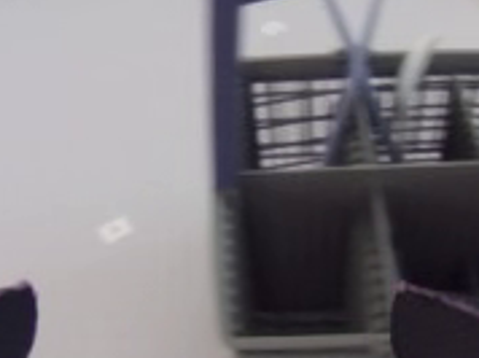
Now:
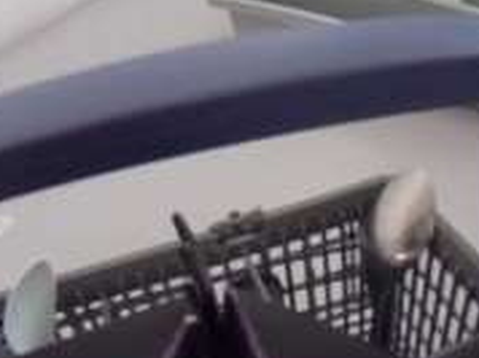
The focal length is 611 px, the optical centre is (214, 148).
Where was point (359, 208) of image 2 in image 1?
out of view
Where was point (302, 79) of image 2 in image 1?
out of view
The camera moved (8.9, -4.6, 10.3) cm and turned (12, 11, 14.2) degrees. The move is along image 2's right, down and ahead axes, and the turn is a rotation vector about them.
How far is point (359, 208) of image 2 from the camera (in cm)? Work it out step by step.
Same point in image 1: out of view, so can't triangulate
Depth ~ 20.8 cm
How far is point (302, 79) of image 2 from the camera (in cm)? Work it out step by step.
Same point in image 1: out of view, so can't triangulate
Depth ~ 8.5 cm
